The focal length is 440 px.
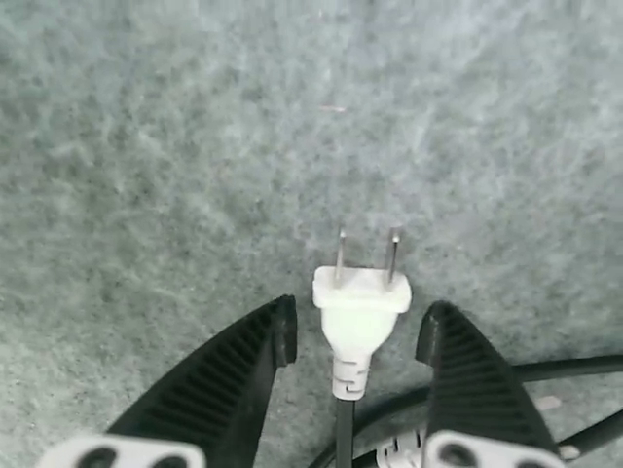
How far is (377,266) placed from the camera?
4.85 inches

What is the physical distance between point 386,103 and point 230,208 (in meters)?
0.05

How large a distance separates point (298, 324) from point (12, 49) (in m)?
0.10

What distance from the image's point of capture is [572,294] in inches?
4.78

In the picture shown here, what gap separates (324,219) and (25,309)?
0.330ft

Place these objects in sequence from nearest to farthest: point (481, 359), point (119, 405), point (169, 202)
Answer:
point (481, 359), point (169, 202), point (119, 405)

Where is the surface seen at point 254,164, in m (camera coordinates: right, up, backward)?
(-0.017, 0.019, -0.115)

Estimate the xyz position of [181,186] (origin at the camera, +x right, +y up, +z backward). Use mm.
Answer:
(-38, 13, -120)

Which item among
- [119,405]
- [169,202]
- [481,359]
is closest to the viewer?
[481,359]

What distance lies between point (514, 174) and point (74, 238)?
4.82 inches

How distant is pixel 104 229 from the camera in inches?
4.98

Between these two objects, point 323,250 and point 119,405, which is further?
point 119,405

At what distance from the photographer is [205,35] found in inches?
4.09

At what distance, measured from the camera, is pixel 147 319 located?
0.448ft

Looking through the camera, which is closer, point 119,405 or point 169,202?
point 169,202

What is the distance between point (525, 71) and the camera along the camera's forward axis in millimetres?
101

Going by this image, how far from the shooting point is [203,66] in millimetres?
107

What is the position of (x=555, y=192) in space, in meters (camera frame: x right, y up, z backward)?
(0.059, 0.011, -0.111)

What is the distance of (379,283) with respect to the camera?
0.12 metres

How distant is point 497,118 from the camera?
0.10m

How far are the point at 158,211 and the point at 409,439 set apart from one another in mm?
101

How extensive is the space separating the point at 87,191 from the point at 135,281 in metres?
0.03
